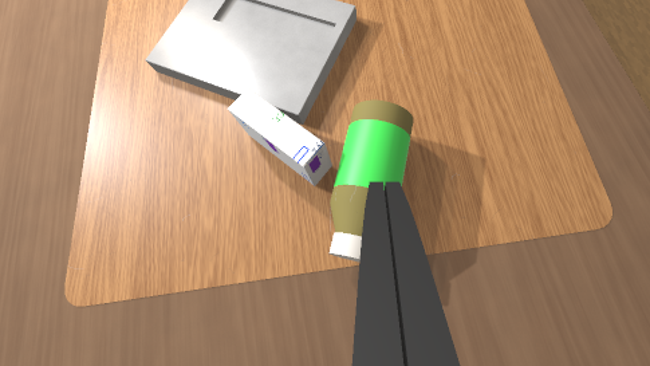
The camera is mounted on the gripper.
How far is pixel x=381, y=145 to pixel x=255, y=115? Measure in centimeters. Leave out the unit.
9
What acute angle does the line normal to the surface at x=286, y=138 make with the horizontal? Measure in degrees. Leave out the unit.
90
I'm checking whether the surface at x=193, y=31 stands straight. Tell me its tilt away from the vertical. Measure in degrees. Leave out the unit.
90
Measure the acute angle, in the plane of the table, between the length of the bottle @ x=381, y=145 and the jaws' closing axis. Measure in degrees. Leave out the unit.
78
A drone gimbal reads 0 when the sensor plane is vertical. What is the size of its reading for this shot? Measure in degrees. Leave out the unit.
72
